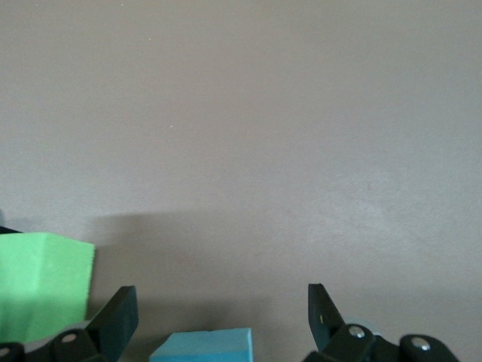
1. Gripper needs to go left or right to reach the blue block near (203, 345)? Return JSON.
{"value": "left"}
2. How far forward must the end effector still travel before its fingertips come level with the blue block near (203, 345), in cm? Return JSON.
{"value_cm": 2}
